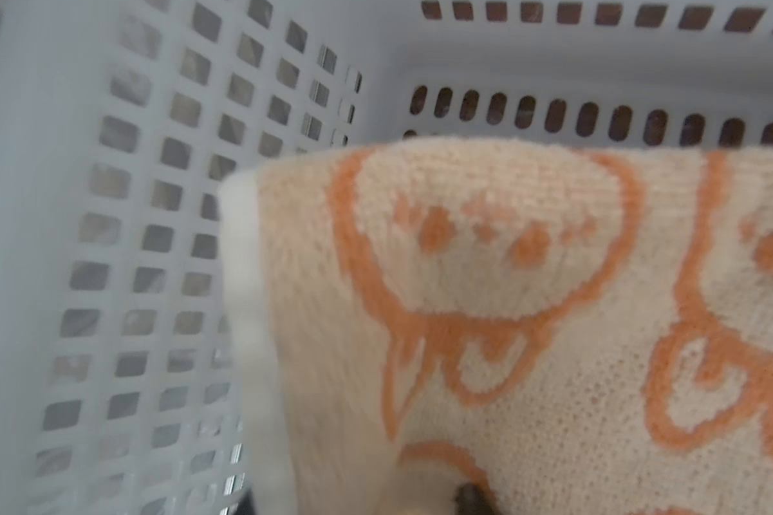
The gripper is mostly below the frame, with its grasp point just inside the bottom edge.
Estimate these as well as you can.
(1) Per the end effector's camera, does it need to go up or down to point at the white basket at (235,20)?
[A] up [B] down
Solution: [A]
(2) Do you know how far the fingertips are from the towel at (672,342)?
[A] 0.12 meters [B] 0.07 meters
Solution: [B]
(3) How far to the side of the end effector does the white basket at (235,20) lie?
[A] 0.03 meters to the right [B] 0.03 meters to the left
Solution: [B]
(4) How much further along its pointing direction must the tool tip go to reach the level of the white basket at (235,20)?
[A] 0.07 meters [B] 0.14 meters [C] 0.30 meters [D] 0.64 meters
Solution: [A]
